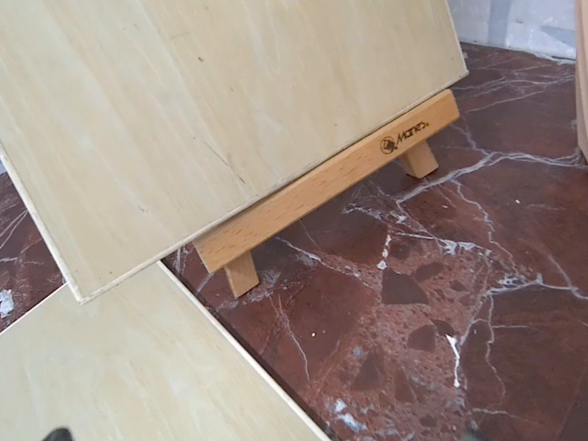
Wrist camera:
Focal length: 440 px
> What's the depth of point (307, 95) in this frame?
27.7 cm
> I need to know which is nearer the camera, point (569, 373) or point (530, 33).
point (569, 373)
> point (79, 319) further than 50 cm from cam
nope
